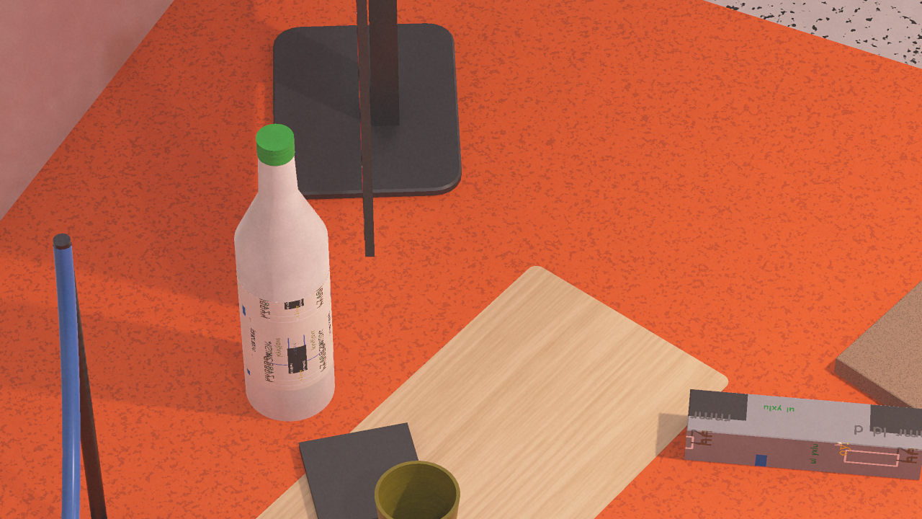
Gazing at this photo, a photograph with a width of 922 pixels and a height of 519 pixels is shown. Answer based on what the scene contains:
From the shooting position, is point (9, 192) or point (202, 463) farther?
point (9, 192)

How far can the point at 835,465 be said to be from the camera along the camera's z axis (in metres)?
2.670

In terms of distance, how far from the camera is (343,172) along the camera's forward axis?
9.522 ft

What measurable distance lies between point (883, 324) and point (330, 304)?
1.584 ft

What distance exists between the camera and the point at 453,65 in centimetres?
299.7

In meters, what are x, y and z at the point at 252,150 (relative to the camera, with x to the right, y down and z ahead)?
(-0.190, -0.100, 2.936)

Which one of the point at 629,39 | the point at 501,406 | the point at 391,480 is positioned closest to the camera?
the point at 391,480

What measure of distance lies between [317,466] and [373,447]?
0.050m

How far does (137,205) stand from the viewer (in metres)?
2.888

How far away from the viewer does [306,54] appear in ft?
9.866

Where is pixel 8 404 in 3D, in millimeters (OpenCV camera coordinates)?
(-384, 122, 2731)

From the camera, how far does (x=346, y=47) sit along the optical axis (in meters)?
3.013

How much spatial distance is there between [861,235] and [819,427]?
265 mm

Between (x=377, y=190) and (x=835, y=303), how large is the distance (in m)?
0.422

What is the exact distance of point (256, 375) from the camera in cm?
268.9

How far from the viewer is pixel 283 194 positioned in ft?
8.361

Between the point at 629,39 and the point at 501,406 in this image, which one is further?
the point at 629,39
